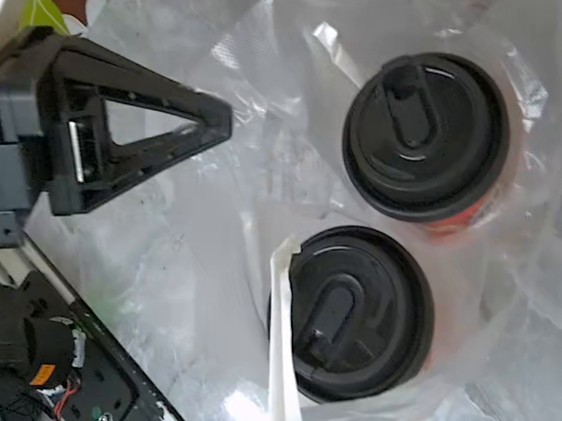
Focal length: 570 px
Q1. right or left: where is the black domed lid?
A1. right

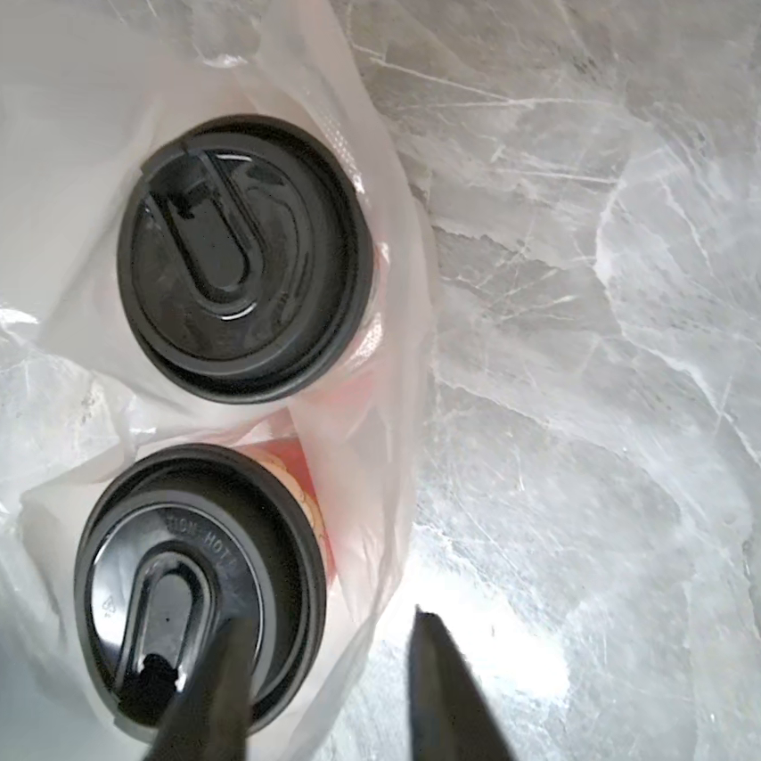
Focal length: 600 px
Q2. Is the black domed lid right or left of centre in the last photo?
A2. left

